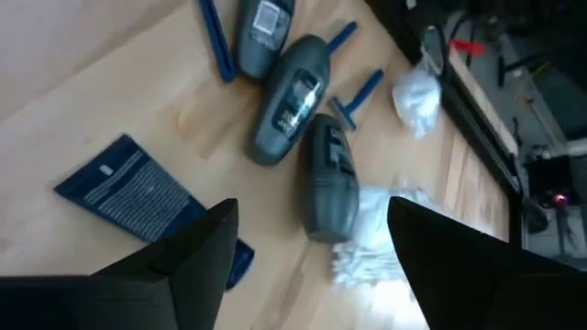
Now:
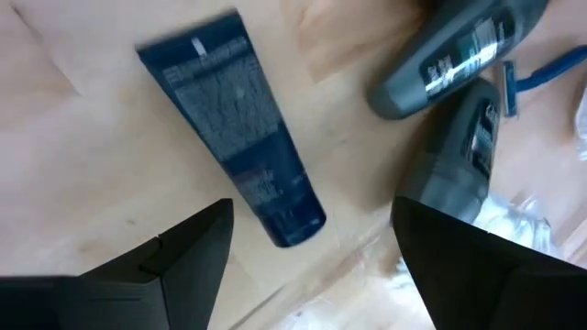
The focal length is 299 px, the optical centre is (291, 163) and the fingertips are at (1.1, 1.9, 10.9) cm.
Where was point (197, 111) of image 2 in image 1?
[121, 214]
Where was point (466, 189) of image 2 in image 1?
[343, 188]
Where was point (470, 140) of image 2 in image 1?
[329, 155]
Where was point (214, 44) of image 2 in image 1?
[119, 164]
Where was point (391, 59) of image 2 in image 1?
[252, 124]
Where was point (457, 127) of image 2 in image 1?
[317, 150]
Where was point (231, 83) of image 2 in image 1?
[142, 185]
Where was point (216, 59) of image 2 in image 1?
[124, 172]
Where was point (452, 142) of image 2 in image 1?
[317, 161]
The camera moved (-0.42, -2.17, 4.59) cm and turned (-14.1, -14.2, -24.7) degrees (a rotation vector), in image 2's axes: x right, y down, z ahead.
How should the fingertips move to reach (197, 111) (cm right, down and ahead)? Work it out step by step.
Match in image 1: (121, 214)
Lens distortion: small
Without the rotation = (121, 214) rotated by (14.1, 14.2, 24.7) degrees = (215, 86)
Disparity in y = 86 - 111 = -25 px
Pixels from centre = 86 - 163 = -77 px
Depth = (focal length · move down - pixels from centre · move ahead) / disparity = (299 · (-2.17) - (-77) · 4.59) / (-25) = (-648.83 - (-353.43)) / (-25) = -295.4 / (-25) = 11.8 cm
Right of the camera = (x - centre x) · depth / focal length = (197 - 291) · 11.8 / 299 = -3.7 cm
Down from the camera = (y - centre y) · depth / focal length = (111 - 163) · 11.8 / 299 = -2.1 cm
Offset = (right, down, depth) - fingertips = (-3.7, -2.1, 11.8) - (1.1, 1.9, 10.9) = (-4.8, -4.0, 0.9) cm
Between the fingers? no
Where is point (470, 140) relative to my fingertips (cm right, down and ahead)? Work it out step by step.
Match in image 1: (329, 155)
Lens distortion: small
Without the rotation = (329, 155) rotated by (14.1, 14.2, 24.7) degrees = (425, 114)
Disparity in x = 425 - 470 = -45 px
Pixels from centre = 425 - 291 = 134 px
Depth = (focal length · move right - pixels from centre · move ahead) / disparity = (299 · (-0.42) - 134 · 4.59) / (-45) = (-125.58 - 615.06) / (-45) = -740.64 / (-45) = 16.5 cm
Right of the camera = (x - centre x) · depth / focal length = (470 - 291) · 16.5 / 299 = 9.9 cm
Down from the camera = (y - centre y) · depth / focal length = (140 - 163) · 16.5 / 299 = -1.3 cm
Offset = (right, down, depth) - fingertips = (9.9, -1.3, 16.5) - (1.1, 1.9, 10.9) = (8.8, -3.2, 5.6) cm
Between the fingers? no
